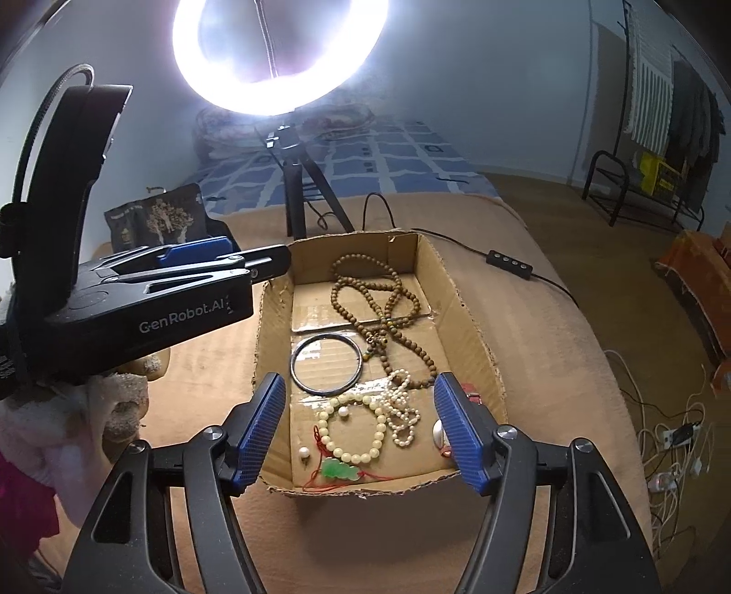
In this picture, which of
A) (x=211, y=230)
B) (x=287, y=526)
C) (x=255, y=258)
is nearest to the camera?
(x=255, y=258)

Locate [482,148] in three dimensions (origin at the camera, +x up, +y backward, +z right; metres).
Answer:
(0.931, -1.385, 0.737)

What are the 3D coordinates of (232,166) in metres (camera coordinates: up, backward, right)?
(0.482, -0.830, -0.447)

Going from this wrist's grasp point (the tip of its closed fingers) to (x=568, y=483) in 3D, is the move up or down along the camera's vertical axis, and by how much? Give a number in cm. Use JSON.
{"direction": "down", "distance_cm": 1.8}

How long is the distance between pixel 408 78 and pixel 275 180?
1.07m

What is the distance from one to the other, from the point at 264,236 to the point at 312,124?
71.5 centimetres

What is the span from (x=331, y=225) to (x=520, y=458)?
441 millimetres

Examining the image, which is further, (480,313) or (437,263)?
(480,313)

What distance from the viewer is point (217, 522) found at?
0.04 m

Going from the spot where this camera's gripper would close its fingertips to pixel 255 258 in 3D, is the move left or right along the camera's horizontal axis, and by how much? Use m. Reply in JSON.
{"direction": "left", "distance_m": 0.056}

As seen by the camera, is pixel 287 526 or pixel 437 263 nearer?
pixel 287 526

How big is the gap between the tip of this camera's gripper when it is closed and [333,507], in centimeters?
13.3

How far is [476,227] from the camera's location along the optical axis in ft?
1.43

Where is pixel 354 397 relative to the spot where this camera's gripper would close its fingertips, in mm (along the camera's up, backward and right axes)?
(-44, -104, -6)

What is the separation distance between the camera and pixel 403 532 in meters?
0.16

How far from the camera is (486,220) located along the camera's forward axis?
1.481 ft

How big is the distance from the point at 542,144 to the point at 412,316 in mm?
1800

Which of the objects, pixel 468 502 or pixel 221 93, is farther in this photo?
pixel 221 93

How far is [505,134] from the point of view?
129.3 cm

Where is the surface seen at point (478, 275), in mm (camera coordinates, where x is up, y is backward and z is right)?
(38, -350, 157)

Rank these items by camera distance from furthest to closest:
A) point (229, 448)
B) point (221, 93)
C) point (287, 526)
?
point (221, 93) > point (287, 526) > point (229, 448)

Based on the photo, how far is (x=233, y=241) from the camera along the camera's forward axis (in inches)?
15.47

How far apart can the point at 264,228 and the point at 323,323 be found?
26.4 centimetres

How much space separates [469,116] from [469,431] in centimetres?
170.8

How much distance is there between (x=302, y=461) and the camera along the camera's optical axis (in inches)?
7.88

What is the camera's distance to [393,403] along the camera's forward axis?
0.737 ft

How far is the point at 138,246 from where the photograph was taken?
345 millimetres
